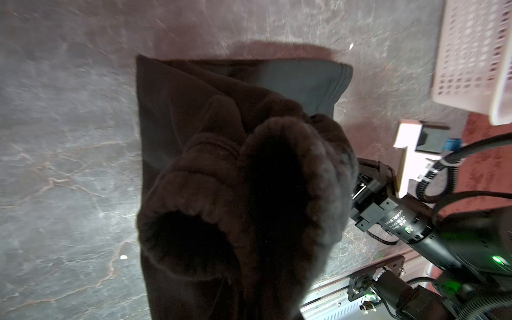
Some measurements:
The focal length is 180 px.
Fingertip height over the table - 16cm
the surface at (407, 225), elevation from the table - 12cm
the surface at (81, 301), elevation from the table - 0cm
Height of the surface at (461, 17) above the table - 3cm
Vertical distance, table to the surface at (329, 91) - 3cm
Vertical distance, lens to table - 23cm
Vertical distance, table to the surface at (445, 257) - 15cm
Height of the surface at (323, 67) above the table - 3cm
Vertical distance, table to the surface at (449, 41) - 2cm
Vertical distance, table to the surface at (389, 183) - 9cm
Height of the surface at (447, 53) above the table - 2cm
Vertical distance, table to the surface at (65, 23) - 0cm
